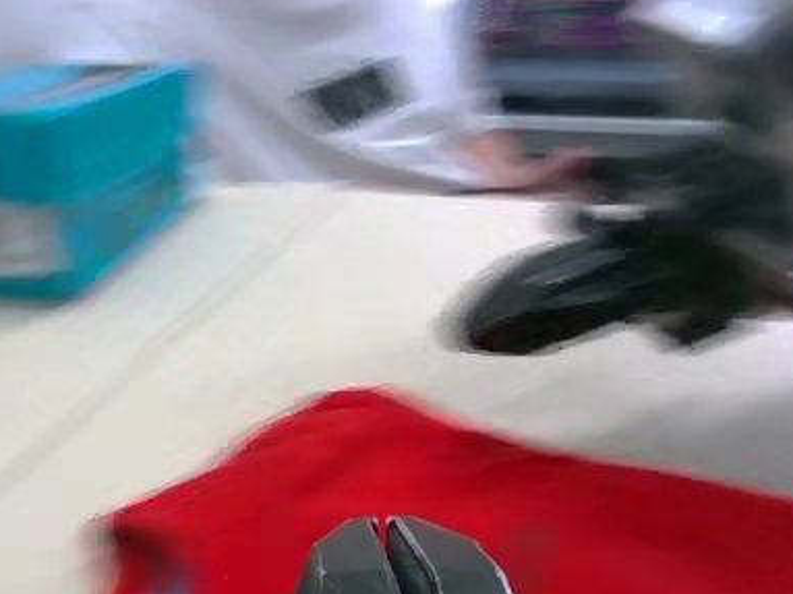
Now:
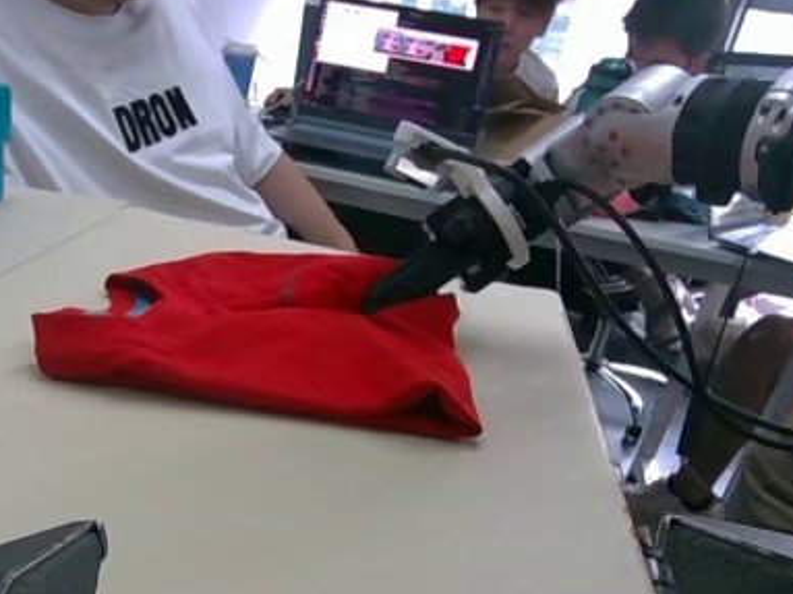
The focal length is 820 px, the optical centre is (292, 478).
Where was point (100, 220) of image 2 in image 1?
[312, 214]
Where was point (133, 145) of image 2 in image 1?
[336, 123]
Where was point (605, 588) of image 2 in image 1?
out of view
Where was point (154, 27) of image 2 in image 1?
out of view
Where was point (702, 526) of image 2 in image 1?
on the gripper
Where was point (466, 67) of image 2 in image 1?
out of view
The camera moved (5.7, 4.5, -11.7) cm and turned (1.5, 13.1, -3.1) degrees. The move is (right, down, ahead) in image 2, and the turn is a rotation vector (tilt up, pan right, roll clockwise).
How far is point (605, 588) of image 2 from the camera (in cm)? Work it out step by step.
Match in image 1: out of view, so can't triangulate
Estimated depth ≈ 34.2 cm
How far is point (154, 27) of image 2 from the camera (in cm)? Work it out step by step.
Match in image 1: out of view, so can't triangulate
Estimated depth ≈ 93.9 cm
